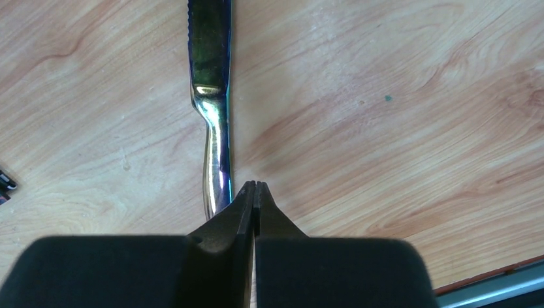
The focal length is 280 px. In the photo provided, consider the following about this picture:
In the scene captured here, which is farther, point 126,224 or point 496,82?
point 126,224

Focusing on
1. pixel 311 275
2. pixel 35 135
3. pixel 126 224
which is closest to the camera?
pixel 311 275

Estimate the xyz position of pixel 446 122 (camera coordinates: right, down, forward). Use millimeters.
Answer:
(92, -17, 148)

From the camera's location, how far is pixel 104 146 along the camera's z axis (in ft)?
0.506

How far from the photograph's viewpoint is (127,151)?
155 millimetres

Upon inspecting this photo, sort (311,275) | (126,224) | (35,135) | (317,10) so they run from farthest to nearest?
(126,224), (35,135), (317,10), (311,275)

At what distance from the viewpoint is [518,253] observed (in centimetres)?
18.8

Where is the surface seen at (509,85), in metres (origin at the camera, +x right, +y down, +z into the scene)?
(0.118, -0.034, 0.140)

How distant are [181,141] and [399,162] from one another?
122mm

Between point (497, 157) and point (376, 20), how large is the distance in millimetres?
105

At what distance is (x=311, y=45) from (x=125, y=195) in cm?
13.7

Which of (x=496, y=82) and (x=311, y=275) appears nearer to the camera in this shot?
(x=311, y=275)

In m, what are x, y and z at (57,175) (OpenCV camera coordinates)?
(-0.127, 0.013, 0.162)

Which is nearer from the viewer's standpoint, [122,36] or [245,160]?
[122,36]

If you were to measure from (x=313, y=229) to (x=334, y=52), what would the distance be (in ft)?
0.350

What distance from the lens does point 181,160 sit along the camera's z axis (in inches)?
6.22

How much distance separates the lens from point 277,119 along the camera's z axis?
5.80 inches

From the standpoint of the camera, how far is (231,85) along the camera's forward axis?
0.458 feet

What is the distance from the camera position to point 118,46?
0.431 feet

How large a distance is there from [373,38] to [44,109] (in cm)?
17.0

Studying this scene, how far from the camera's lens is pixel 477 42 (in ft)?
0.429

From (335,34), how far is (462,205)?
0.130 m

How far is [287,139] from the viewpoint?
0.500ft
